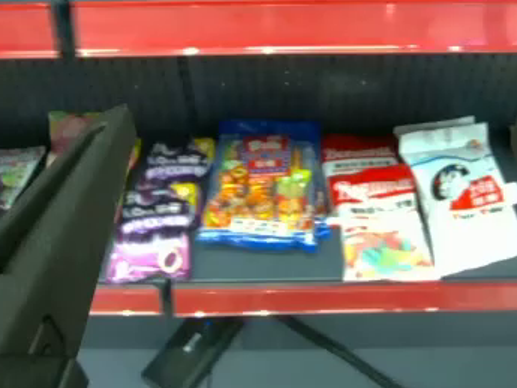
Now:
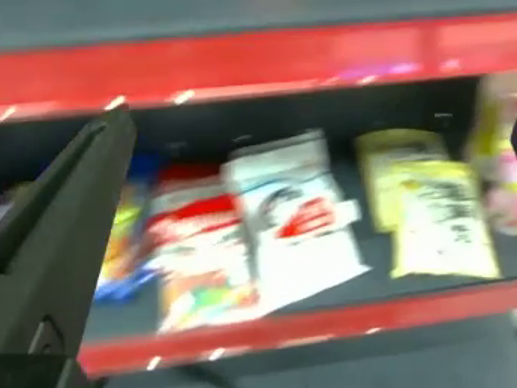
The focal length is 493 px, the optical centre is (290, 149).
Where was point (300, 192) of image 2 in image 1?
[467, 170]
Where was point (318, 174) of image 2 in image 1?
[483, 155]
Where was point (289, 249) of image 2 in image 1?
[461, 221]
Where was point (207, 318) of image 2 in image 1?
[388, 274]
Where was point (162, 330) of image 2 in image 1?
[348, 280]
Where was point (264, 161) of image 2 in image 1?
[432, 137]
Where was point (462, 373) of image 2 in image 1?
out of view
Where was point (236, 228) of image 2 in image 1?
[410, 196]
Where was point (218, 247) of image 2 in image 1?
[394, 212]
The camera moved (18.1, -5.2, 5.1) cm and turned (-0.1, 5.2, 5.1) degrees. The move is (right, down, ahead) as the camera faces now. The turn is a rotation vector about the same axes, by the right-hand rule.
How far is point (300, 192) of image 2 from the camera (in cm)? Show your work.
Match in image 1: (467, 170)
Lens distortion: small
Corrected for the turn = (467, 170) rotated by (0.1, -5.2, -5.1) degrees = (419, 155)
Disparity in x = 419 - 300 = 119 px
Pixels from centre = 419 - 290 = 129 px
Depth = (focal length * move right - pixels from centre * move ahead) / disparity = (493 * 18.1 - 129 * 5.1) / 119 = (8923.3 - 657.9) / 119 = 8265.4 / 119 = 69.5 cm
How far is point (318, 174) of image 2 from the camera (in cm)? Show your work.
Match in image 1: (483, 155)
Lens distortion: small
Corrected for the turn = (483, 155) rotated by (0.1, -5.2, -5.1) degrees = (433, 139)
Disparity in x = 433 - 318 = 115 px
Pixels from centre = 433 - 290 = 143 px
Depth = (focal length * move right - pixels from centre * move ahead) / disparity = (493 * 18.1 - 143 * 5.1) / 115 = (8923.3 - 729.3) / 115 = 8194 / 115 = 71.3 cm
